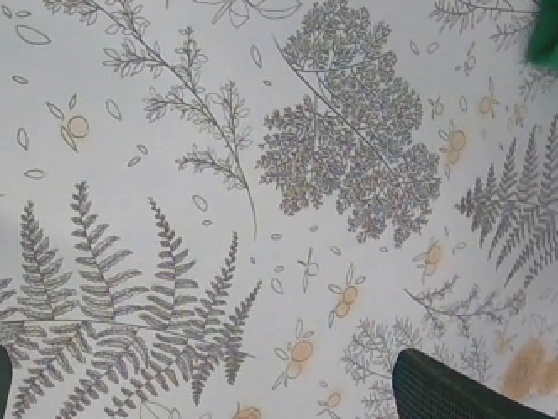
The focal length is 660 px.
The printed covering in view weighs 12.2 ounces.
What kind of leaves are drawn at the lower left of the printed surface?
Fern fronds
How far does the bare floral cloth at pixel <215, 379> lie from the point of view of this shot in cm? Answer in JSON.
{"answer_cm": 28.4}
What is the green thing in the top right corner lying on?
It is on the white surface printed with plants.
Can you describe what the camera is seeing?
The view is filled by a pale surface printed with line-drawn plants. Dark parts, probably the gripper's, poke in at the left edge and the lower right, and a bit of something green shows at the top right corner.
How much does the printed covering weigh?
12.2 ounces
